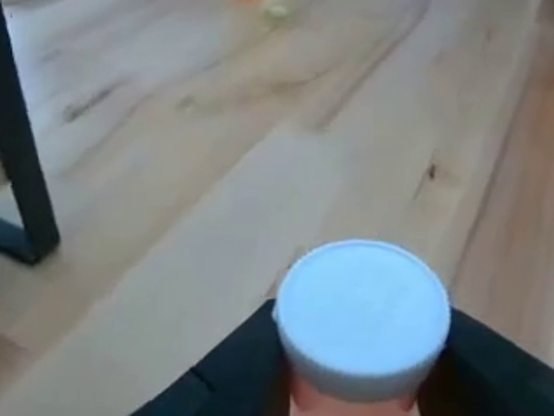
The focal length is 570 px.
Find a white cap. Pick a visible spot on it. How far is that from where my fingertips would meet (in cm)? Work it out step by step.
Where the fingertips would meet: pixel (348, 324), depth ≈ 11.0 cm
White cap: pixel (362, 305), depth ≈ 8.4 cm
Ahead = object depth − fingertip depth = 8.4 − 11.0 = -2.6 cm
Right of the fingertips ≈ 0.0 cm
Down from the fingertips ≈ -0.7 cm
Total distance = √(ahead² + right² + down²) = √((-2.6)² + 0.0² + (-0.7)²) = 2.7 cm
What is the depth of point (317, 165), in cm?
23.9
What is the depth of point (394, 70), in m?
0.314
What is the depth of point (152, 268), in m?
0.187
